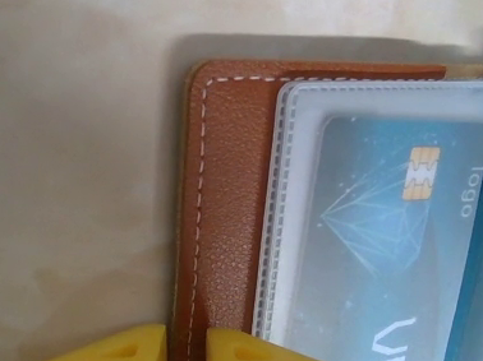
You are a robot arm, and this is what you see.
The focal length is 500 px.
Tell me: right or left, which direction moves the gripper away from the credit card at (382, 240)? left
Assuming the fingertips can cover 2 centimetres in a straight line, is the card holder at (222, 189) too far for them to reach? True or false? True.
